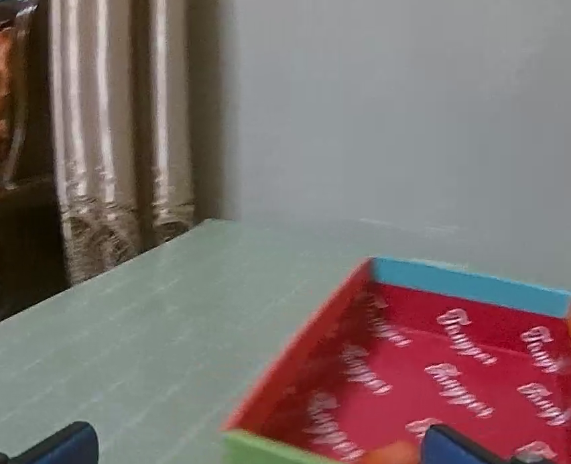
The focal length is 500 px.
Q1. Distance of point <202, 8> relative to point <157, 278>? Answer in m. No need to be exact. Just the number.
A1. 0.42

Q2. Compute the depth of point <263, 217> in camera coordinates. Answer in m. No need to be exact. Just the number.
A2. 0.71

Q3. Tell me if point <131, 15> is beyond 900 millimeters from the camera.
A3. nope

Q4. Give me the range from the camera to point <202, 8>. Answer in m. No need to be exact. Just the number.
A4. 0.68

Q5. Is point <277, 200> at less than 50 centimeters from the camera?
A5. nope

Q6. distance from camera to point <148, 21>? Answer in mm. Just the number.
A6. 618

